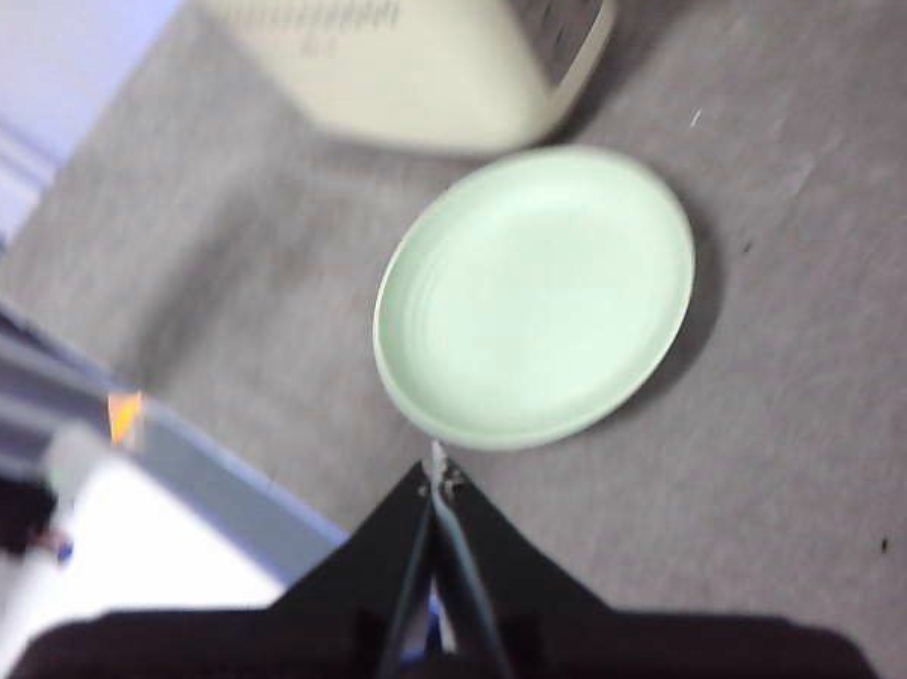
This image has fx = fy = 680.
- Give the distance from the end effector fingertips to the mint-green plate seen at 539,296.
A) 600 millimetres B) 301 millimetres C) 151 millimetres
- B)
